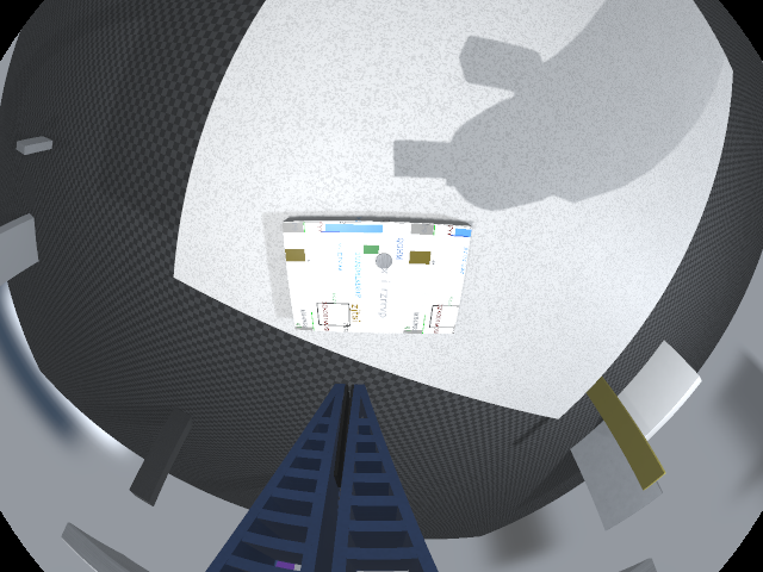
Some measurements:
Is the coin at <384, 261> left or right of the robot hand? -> right
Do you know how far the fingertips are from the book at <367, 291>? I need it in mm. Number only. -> 277
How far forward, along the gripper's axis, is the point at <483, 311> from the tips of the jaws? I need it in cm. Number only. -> 28.5
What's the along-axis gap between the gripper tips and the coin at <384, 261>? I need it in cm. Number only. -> 25.9
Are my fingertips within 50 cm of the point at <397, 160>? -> Yes.
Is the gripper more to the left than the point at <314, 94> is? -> No.
